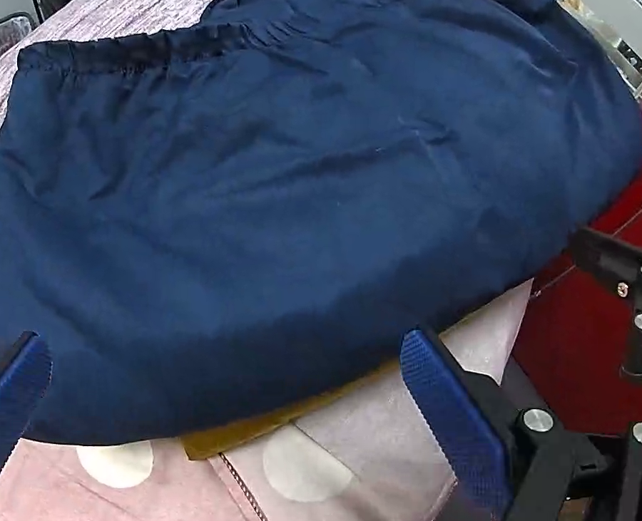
Q1. Say how far point (87, 369) is from point (556, 83). In cm, please. Number only.
A1. 41.6

Q2. Is point (536, 426) more remote from the camera than point (556, 83)?
A2. No.

Q3. What's the distance from my viewpoint to point (87, 369) (cm)? Number only.
A3. 19.0

Q4. distance camera point (81, 363)
In cm, please. Number only.
A4. 18.9

Q5. Please report the distance between the lens and point (153, 390). In cm, please. Number only.
A5. 19.9

